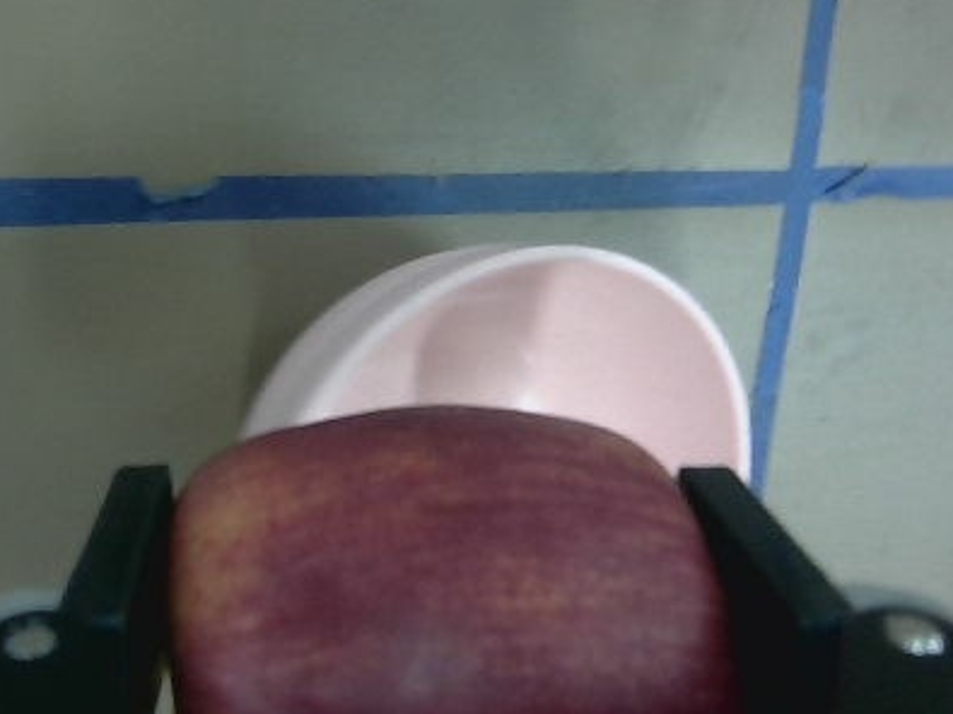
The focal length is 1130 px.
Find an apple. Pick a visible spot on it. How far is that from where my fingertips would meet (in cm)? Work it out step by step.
Where the fingertips would meet: at (424, 523), depth: about 15.9 cm
Apple: at (449, 613), depth: about 12.0 cm
Ahead = object depth - fingertip depth = 12.0 - 15.9 = -3.9 cm
Right of the fingertips: about 0.0 cm
Down from the fingertips: about 0.0 cm
Distance = sqrt(ahead^2 + right^2 + down^2) = sqrt((-3.9)^2 + 0.0^2 + 0.0^2) = 3.9 cm
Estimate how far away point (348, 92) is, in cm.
25.2
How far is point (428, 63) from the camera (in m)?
0.259
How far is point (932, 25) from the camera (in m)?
0.326
